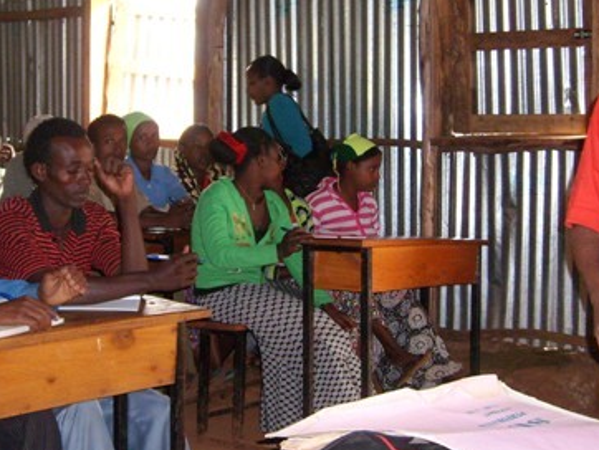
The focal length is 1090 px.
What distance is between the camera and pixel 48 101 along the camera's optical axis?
980cm

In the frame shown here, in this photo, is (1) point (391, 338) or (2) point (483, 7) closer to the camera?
(1) point (391, 338)

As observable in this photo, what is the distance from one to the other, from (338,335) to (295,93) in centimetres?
341

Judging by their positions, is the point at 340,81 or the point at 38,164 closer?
the point at 38,164

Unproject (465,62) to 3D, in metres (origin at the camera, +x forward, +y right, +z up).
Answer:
(7.03, 1.07, 1.05)

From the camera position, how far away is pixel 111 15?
937 centimetres

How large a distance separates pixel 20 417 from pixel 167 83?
22.5ft

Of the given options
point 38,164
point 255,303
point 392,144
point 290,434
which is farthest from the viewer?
point 392,144

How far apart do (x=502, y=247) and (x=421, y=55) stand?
1376 mm

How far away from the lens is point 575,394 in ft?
19.6

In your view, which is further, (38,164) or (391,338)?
(391,338)

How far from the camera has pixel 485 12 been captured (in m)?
6.93

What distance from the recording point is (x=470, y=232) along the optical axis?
7.05m

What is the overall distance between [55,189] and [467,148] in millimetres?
3865

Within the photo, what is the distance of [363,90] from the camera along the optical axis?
7.56 meters

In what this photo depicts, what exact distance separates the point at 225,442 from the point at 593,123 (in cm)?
289

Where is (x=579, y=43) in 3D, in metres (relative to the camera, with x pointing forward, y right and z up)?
(6.52, 1.66, 1.08)

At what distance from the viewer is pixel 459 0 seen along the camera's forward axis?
7.04 metres

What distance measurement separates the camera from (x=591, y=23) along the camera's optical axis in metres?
6.43

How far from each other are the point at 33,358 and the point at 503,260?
455 centimetres

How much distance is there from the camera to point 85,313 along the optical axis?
3.06 metres

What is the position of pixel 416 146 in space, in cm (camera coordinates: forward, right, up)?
(727, 78, 52)

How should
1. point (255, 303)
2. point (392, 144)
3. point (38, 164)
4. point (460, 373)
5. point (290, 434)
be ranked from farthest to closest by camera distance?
point (392, 144), point (460, 373), point (255, 303), point (38, 164), point (290, 434)
